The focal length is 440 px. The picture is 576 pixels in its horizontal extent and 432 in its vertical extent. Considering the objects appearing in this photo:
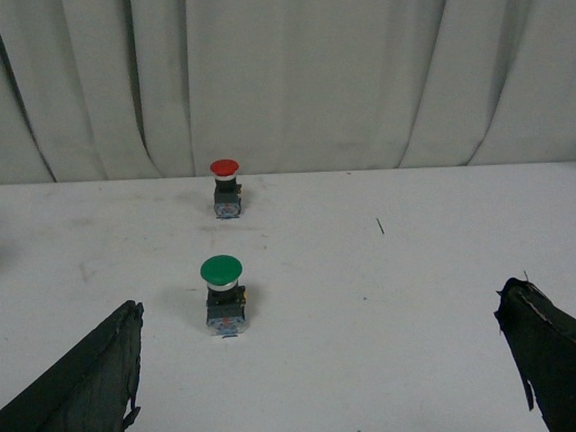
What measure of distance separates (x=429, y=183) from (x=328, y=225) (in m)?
0.20

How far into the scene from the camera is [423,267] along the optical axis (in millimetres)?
525

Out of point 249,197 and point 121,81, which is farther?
point 249,197

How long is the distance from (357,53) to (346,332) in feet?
1.23

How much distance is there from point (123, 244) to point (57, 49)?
27.6cm

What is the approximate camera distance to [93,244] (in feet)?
1.85

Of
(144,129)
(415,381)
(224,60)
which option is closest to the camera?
(415,381)

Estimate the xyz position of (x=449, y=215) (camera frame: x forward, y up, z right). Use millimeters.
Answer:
(620, 1, 222)

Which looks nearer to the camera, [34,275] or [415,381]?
[415,381]

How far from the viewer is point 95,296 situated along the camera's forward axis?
1.581ft

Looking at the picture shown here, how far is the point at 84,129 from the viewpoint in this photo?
643 millimetres

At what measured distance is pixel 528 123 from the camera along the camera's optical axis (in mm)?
691

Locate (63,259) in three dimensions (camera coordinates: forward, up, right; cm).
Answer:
(53.5, -5.4, -27.9)

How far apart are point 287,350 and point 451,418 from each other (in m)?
0.15

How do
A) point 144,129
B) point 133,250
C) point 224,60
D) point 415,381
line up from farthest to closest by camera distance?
point 144,129, point 224,60, point 133,250, point 415,381

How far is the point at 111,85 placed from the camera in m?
0.59

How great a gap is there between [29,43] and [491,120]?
26.45 inches

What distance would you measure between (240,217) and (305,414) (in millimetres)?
309

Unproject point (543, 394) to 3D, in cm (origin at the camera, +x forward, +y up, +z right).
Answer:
(9.1, -3.6, 5.1)

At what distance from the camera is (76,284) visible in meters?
0.50

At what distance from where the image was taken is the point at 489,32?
0.60 m

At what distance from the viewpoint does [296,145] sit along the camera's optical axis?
0.69 m

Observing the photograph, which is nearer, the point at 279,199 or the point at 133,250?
the point at 133,250
